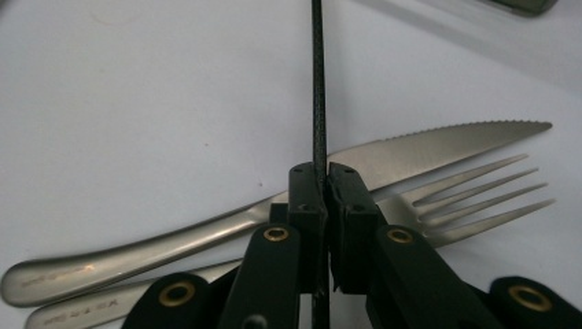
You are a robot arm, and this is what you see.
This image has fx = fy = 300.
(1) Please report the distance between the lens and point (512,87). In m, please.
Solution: about 0.131 m
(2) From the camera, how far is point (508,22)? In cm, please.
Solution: about 14.4 cm
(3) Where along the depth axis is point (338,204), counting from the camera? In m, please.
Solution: about 0.079 m
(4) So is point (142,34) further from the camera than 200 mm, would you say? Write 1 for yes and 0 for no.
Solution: 0
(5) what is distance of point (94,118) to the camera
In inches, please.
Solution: about 5.9 in
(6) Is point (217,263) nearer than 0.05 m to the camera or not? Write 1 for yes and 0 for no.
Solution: 0
